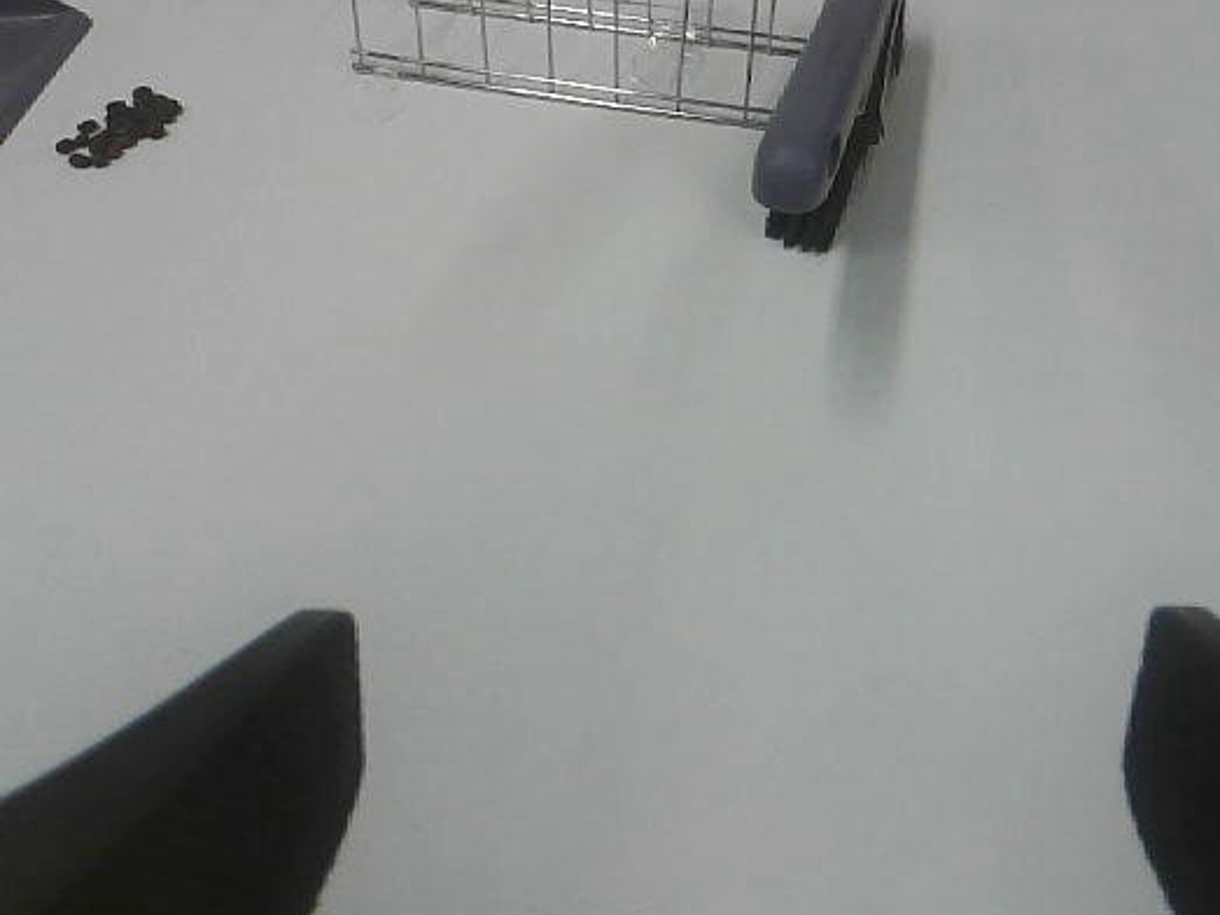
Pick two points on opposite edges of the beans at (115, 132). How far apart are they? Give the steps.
Actual size ≈ 6.2 cm
Endpoints: (68, 160), (173, 99)
Apparent size = √((173 - 68)² + (160 - 99)²) = 121 px
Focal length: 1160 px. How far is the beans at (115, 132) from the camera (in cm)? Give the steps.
Distance from the camera = focal length · actual size / apparent size = 1160 · 6.2 / 121 = 59.4 cm
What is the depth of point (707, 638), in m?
0.412
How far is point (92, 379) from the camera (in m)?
0.477
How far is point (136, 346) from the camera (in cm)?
49.2
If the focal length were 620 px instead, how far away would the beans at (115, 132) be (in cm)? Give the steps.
Distance from the camera = focal length · actual size / apparent size = 620 · 6.2 / 121 = 31.8 cm
